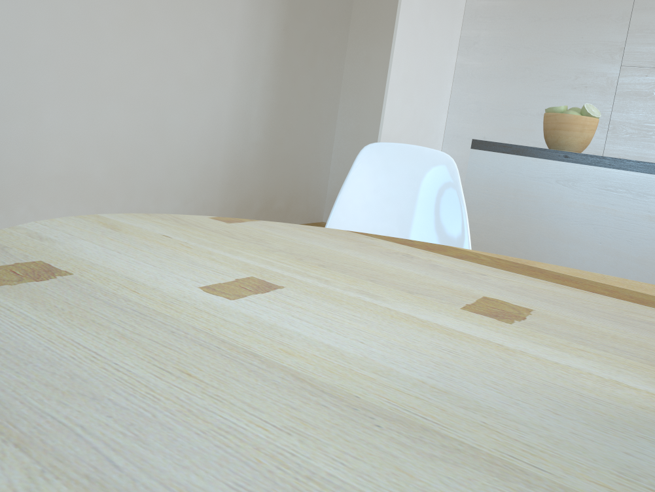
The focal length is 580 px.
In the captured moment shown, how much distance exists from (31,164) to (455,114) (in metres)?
2.82

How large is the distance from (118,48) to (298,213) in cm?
233

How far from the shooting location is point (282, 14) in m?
4.50

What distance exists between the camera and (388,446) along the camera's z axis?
37 centimetres

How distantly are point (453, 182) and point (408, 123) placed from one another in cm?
232

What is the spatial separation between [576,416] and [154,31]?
368 centimetres

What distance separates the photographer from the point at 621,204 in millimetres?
2054

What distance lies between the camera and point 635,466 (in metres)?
0.39

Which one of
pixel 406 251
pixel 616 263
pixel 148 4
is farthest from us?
pixel 148 4

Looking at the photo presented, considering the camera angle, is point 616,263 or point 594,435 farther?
point 616,263

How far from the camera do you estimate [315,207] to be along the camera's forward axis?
5.51 m

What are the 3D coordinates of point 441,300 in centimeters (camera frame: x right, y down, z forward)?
(14, 7, 71)

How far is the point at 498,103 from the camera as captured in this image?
13.2 ft

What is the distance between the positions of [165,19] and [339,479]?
3786 millimetres

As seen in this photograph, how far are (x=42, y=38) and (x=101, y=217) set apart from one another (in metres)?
2.62

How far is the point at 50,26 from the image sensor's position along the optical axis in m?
3.03

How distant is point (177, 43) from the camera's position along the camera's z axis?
12.3ft

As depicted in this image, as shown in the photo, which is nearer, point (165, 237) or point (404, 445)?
point (404, 445)

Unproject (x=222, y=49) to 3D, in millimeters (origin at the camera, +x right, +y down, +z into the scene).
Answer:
(-751, -1406, 4070)

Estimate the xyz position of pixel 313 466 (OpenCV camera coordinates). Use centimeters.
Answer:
(-1, 12, 33)

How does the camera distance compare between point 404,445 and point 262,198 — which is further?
point 262,198

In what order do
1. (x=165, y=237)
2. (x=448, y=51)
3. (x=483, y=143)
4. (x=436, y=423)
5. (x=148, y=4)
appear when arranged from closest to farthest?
(x=436, y=423)
(x=165, y=237)
(x=483, y=143)
(x=148, y=4)
(x=448, y=51)

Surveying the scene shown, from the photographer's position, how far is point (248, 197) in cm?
468
